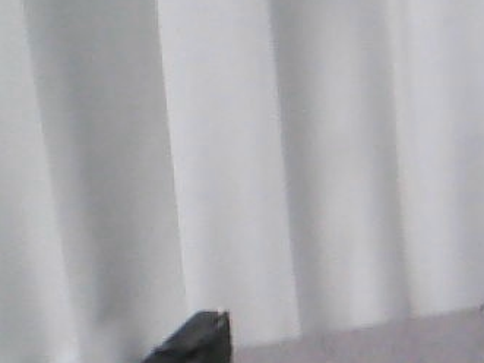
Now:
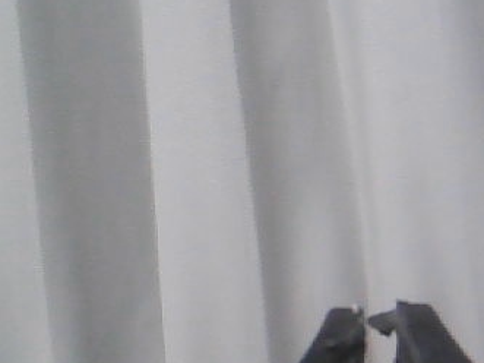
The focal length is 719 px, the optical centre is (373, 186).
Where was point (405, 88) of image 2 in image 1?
out of view
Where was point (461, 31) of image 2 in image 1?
out of view
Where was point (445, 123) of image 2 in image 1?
out of view
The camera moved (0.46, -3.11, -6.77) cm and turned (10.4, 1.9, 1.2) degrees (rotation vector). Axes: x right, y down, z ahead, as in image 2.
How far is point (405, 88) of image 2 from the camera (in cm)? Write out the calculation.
Same point in image 1: out of view, so can't triangulate
Estimated depth ≈ 62.1 cm
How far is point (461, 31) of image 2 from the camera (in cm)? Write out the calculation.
Same point in image 1: out of view, so can't triangulate
Estimated depth ≈ 61.3 cm
